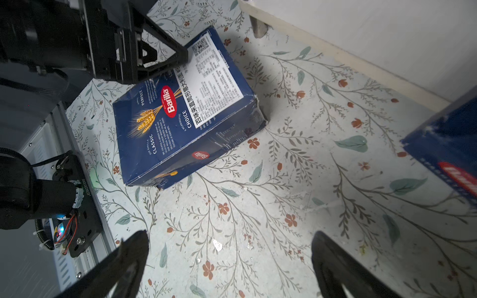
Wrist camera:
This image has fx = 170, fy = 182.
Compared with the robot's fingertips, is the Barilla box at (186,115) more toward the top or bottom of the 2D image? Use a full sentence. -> The Barilla box at (186,115) is closer to the top edge than the robot's fingertips.
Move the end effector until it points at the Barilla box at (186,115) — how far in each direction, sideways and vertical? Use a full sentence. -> Getting the TCP in line with the Barilla box at (186,115) takes 2.0 in to the left and 1.0 in up.
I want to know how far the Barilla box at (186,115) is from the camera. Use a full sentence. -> The depth of the Barilla box at (186,115) is 8.1 in.
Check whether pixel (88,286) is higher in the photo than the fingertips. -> No.
